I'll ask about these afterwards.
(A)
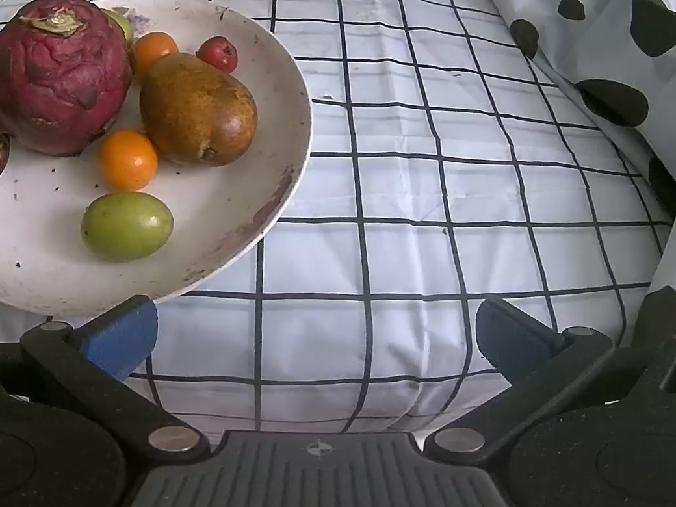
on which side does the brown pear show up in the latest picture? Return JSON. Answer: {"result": "left"}
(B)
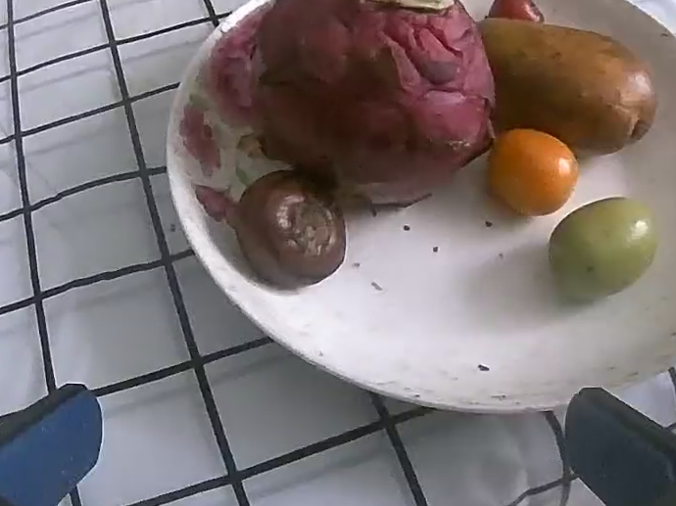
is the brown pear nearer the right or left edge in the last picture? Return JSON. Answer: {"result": "right"}
